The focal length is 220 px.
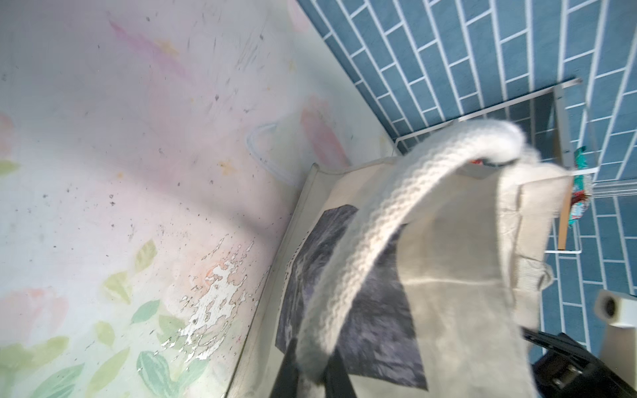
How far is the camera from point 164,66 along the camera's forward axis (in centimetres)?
25.6

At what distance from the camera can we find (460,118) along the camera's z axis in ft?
1.847

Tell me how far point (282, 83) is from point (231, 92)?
0.343 ft

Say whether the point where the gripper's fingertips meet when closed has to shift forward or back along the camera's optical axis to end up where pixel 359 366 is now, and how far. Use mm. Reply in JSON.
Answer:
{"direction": "forward", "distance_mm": 70}

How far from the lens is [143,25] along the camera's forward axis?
24.4 centimetres

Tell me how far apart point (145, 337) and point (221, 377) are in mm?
109

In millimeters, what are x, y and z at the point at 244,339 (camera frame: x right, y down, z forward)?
(-92, 160, 311)

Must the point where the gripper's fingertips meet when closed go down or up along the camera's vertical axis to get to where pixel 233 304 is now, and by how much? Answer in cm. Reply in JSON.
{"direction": "down", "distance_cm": 6.0}

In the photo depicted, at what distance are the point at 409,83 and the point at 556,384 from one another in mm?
544

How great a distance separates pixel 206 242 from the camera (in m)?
0.281

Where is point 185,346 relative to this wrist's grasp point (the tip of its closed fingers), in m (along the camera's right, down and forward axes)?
(-0.144, 0.090, 0.165)

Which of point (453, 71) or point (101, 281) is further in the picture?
point (453, 71)

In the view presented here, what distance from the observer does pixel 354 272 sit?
2.88 inches

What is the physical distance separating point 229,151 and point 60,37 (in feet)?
0.549

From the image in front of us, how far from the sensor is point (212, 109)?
0.293 meters

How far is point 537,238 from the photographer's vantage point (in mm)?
283

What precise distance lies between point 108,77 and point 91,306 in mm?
207

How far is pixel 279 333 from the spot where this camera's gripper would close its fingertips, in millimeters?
192

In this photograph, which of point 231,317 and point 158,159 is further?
point 231,317

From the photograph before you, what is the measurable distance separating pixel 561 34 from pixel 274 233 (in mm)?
580

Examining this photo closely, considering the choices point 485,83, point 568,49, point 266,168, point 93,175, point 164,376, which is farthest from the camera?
point 485,83

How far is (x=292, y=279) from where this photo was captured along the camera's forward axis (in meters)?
0.271

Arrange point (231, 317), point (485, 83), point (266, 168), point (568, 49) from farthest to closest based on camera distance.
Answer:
point (485, 83) → point (568, 49) → point (266, 168) → point (231, 317)

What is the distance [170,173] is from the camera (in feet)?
0.837

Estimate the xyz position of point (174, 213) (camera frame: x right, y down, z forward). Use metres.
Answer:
(-0.157, -0.003, 0.257)

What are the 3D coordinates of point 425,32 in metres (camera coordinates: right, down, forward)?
(0.219, -0.326, 0.422)

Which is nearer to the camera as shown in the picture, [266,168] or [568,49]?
[266,168]
